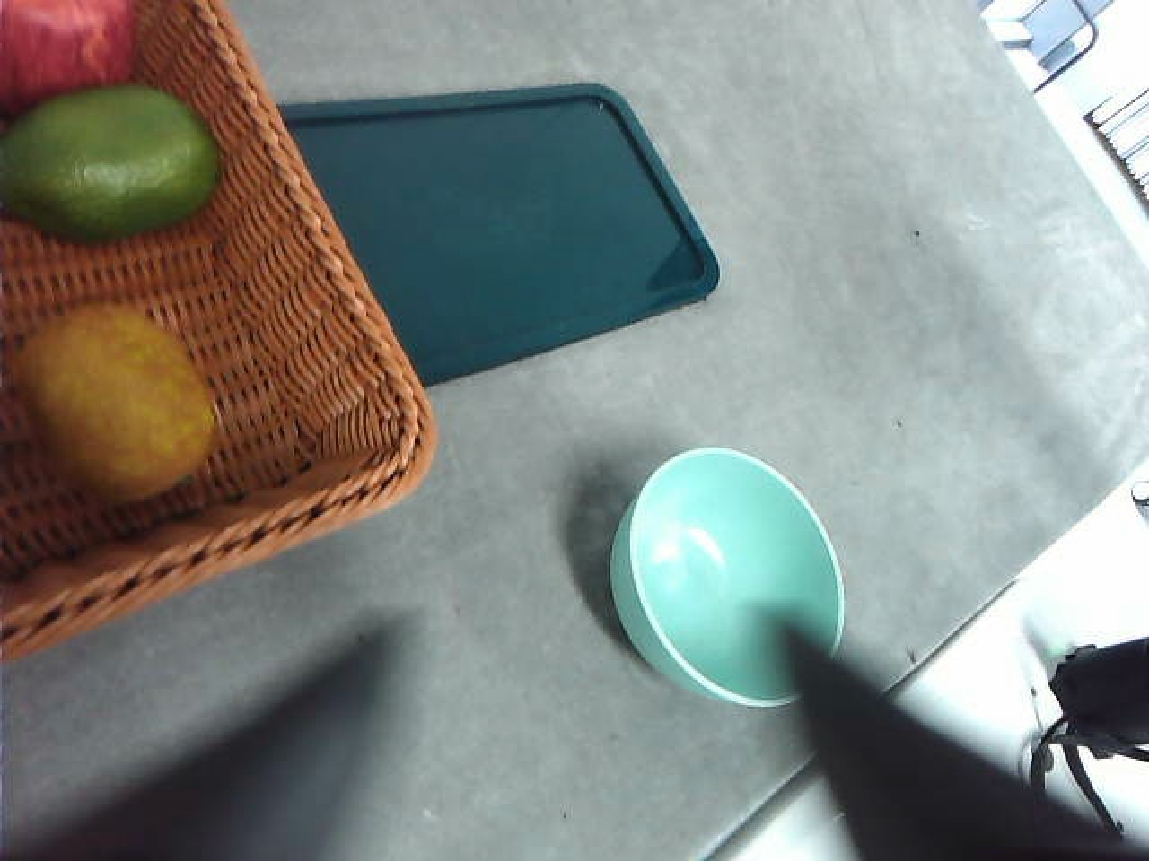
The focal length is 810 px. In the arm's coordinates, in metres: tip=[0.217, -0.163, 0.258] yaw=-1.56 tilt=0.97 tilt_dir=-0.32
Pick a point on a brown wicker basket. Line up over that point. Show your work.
Brown wicker basket: at (340, 339)
Spot straight below the gripper: (322, 805)
Offset right in the picture ≈ -0.030 m (as if seen from straight overhead; perspective puts the point's pixel right of the landing spot)
Offset up in the picture ≈ 0.163 m
Picture right, in the arm's axes = (cos(yaw), sin(yaw)) = (cos(-1.56), sin(-1.56)) = (0.011, -1.000)
Picture up, in the arm's axes = (-sin(yaw), cos(yaw)) = (1.000, 0.011)
Move = offset right · picture right + offset up · picture up = -0.030 · (0.011, -1.000) + 0.163 · (1.000, 0.011) = (0.163, 0.032) m
Goal = tip + move = (0.217, -0.163) + (0.163, 0.032) = (0.380, -0.131) m
Distance to move = √(0.163² + 0.032²) = 0.166 m
Lined up before moving (within 0.02 m)? 0.166 ≥ 0.02, so no
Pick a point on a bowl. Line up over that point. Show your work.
Bowl: at (727, 574)
Spot straight below the gripper: (322, 805)
Offset right in the picture ≈ 0.187 m
Offset up in the picture ≈ 0.117 m
Picture right, in the arm's axes = (cos(yaw), sin(yaw)) = (cos(-1.56), sin(-1.56)) = (0.011, -1.000)
Picture up, in the arm's axes = (-sin(yaw), cos(yaw)) = (1.000, 0.011)
Move = offset right · picture right + offset up · picture up = 0.187 · (0.011, -1.000) + 0.117 · (1.000, 0.011) = (0.119, -0.186) m
Goal = tip + move = (0.217, -0.163) + (0.119, -0.186) = (0.336, -0.349) m
Distance to move = √(0.119² + (-0.186)²) = 0.221 m
Lined up before moving (within 0.02 m)? 0.221 ≥ 0.02, so no
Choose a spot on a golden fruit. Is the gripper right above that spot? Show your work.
Golden fruit: at (114, 397)
Spot straight below the gripper: (322, 805)
Offset right in the picture ≈ -0.098 m
Offset up in the picture ≈ 0.115 m
Picture right, in the arm's axes = (cos(yaw), sin(yaw)) = (cos(-1.56), sin(-1.56)) = (0.011, -1.000)
Picture up, in the arm's axes = (-sin(yaw), cos(yaw)) = (1.000, 0.011)
Move = offset right · picture right + offset up · picture up = -0.098 · (0.011, -1.000) + 0.115 · (1.000, 0.011) = (0.114, 0.099) m
Goal = tip + move = (0.217, -0.163) + (0.114, 0.099) = (0.331, -0.064) m
Distance to move = √(0.114² + 0.099²) = 0.151 m
Lined up (within 0.02 m)? 0.151 ≥ 0.02, so no
